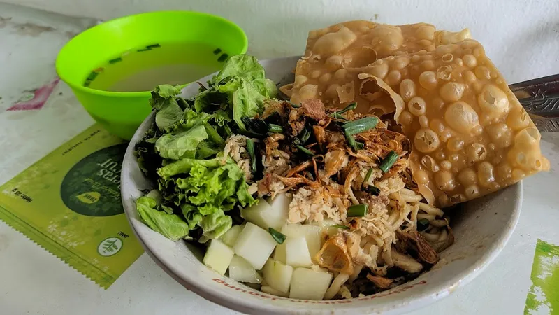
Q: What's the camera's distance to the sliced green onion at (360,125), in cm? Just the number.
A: 28.0
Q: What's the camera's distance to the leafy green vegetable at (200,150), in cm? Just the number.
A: 28.1
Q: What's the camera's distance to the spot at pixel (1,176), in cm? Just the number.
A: 36.3
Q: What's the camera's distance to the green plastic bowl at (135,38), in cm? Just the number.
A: 41.4
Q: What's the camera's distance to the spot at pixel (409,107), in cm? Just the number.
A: 29.0
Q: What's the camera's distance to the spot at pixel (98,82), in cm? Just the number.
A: 37.8
